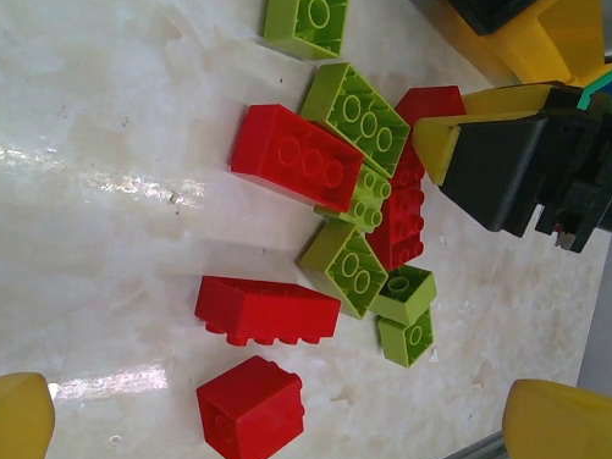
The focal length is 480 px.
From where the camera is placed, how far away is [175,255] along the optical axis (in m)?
0.205

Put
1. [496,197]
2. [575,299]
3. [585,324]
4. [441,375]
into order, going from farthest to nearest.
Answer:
[585,324] > [575,299] > [441,375] > [496,197]

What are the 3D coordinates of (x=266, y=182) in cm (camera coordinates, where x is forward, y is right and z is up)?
(21.0, -1.7, 2.1)

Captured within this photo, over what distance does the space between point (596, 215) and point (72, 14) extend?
0.232m

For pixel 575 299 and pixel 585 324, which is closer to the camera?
pixel 575 299

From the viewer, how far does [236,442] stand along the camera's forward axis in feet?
0.687

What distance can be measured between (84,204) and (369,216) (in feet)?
0.476

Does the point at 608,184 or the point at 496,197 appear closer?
the point at 608,184

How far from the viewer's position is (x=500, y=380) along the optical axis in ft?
1.661

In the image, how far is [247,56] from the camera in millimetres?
213

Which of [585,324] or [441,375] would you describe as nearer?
[441,375]

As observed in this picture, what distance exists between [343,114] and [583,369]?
0.758m

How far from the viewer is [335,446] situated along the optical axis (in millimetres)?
316

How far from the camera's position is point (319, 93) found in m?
0.234

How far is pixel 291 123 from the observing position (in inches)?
8.20

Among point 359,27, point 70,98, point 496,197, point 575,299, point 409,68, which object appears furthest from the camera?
point 575,299

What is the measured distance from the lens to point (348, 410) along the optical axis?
0.319 meters

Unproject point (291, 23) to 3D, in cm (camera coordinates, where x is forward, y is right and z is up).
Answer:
(20.0, -0.6, 8.6)

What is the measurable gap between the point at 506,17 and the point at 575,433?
0.275 m

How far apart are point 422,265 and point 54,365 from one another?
0.253 m

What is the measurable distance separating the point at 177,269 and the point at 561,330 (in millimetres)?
574

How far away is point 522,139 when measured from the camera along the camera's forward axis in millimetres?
223

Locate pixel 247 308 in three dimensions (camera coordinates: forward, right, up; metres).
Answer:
(0.198, -0.024, -0.033)
